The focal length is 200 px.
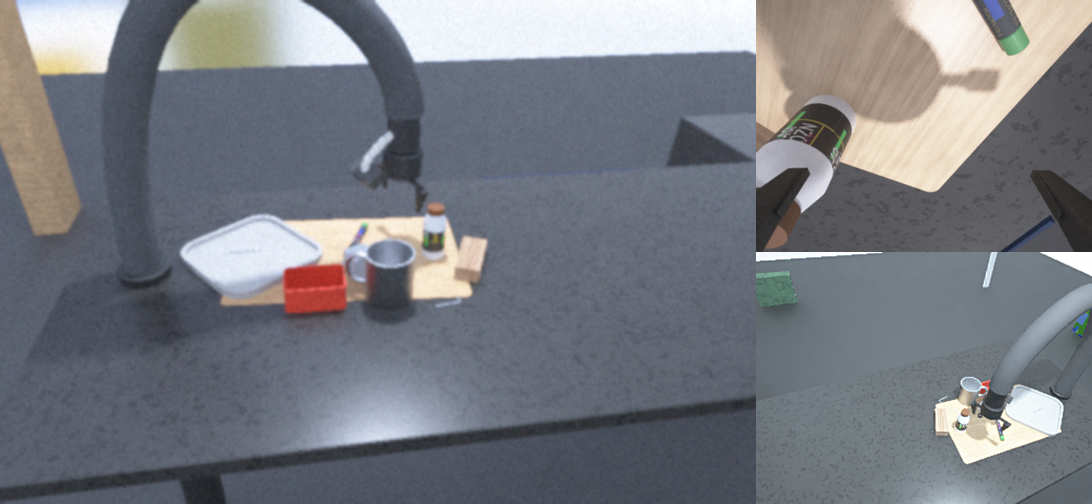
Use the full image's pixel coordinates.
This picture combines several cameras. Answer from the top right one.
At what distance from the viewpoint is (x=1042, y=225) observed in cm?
98.8

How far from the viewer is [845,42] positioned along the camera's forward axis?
0.139 metres

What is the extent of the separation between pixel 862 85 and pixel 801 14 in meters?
0.059

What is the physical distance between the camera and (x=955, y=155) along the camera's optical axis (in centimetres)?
20.2

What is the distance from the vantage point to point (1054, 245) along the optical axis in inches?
82.74

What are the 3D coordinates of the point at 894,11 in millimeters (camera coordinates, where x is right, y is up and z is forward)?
(-20, 75, 129)

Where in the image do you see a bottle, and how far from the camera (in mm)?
(809, 148), 112 mm

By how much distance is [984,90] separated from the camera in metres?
0.163

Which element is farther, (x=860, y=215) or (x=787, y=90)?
(x=860, y=215)

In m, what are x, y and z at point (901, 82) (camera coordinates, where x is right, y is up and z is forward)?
(-0.018, 0.035, 0.156)

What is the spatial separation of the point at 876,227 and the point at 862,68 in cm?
22.1

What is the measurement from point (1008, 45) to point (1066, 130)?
115mm

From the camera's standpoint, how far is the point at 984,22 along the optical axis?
0.135 metres

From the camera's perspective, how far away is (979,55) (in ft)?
0.482

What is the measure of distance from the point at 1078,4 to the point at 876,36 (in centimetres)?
13.8

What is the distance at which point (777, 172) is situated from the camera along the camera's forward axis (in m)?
0.097

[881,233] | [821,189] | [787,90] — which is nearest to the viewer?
[821,189]

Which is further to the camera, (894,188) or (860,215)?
(860,215)
